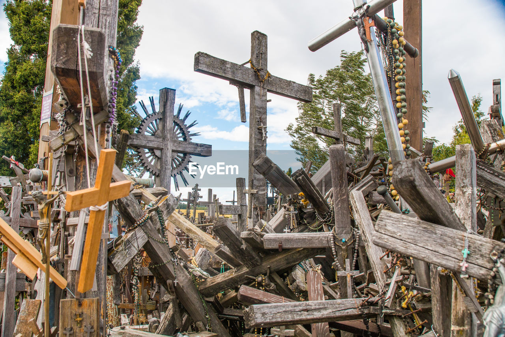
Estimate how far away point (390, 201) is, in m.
3.52
